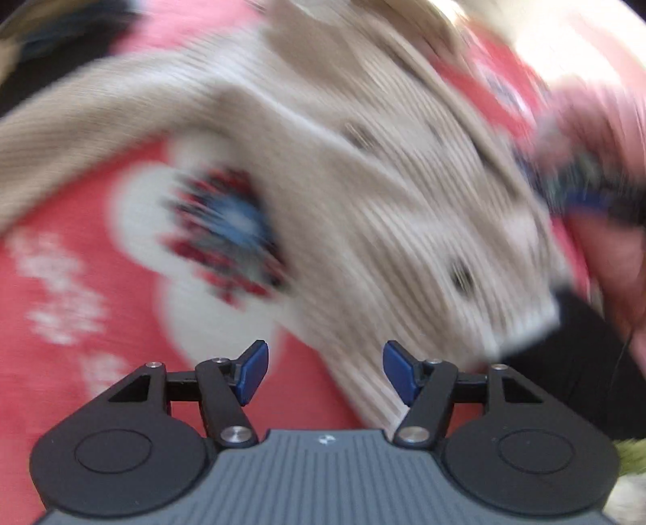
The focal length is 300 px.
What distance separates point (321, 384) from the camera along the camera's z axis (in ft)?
0.85

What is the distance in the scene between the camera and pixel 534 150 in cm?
50.5

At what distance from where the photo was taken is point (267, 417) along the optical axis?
9.15 inches

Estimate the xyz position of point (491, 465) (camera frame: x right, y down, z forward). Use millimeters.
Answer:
(34, 40, 45)

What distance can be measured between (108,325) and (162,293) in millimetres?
60

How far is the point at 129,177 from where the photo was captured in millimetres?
260

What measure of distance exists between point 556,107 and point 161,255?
0.74 metres

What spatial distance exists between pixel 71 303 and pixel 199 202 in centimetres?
16.5

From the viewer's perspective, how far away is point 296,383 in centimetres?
25.2

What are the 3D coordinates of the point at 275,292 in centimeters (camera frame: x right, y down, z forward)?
(-4.7, 1.8, 27.5)

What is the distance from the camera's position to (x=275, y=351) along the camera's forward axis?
25.6cm

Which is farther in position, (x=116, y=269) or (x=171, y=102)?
(x=171, y=102)

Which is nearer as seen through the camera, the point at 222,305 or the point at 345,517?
the point at 345,517

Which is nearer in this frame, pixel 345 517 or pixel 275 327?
pixel 345 517

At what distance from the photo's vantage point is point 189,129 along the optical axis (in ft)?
0.97

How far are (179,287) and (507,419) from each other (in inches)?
10.14

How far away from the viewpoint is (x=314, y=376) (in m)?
0.26
